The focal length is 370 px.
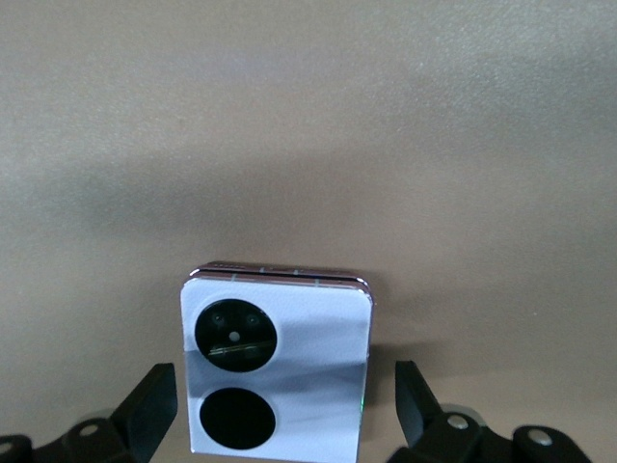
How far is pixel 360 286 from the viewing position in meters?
0.138

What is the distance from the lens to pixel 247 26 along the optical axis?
126mm

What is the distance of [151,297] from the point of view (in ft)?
0.512

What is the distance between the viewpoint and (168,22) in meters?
0.127

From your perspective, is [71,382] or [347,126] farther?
[71,382]

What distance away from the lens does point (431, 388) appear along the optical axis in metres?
0.159

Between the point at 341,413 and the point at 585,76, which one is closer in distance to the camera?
the point at 585,76

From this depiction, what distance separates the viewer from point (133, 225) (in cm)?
14.8

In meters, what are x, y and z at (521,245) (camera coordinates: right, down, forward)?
(0.079, 0.005, 0.140)

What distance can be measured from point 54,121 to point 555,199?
18.7 cm

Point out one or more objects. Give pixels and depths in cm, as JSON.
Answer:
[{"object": "nearly square lavender folded phone", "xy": [275, 371], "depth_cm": 14.5}]

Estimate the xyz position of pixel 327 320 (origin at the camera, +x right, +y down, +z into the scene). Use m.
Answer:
(0.006, 0.032, 0.137)

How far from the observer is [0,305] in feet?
0.531

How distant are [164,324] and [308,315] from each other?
66 mm

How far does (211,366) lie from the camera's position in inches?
5.74

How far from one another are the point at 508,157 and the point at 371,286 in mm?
69

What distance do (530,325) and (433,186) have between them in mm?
70
